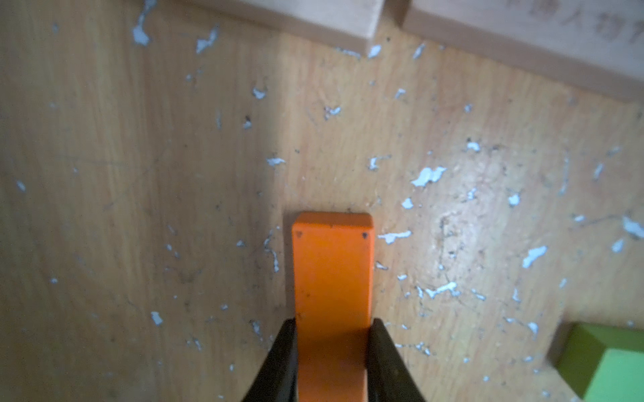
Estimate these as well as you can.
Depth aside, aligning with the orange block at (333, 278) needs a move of zero centimetres right and three centimetres up.
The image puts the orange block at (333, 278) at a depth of eight centimetres.
